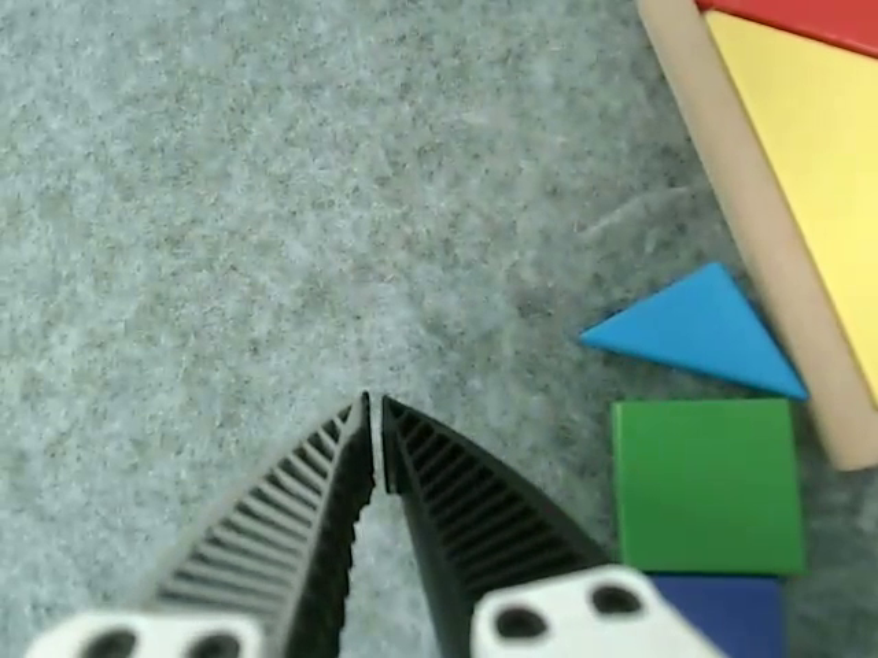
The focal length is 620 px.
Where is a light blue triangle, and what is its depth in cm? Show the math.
Pixel: (698, 336)
Edge pixels: (693, 371), (720, 263)
Span in the image = sqrt((720 - 693)**2 + (371 - 263)**2) = 111 px
Real span ~ 2.4 cm
Distance from the camera = focal length * real span / span in the image = 620 * 2.4 / 111 = 13.4 cm
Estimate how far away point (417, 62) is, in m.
0.165
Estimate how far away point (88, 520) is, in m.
0.169
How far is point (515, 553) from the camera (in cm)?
8.6
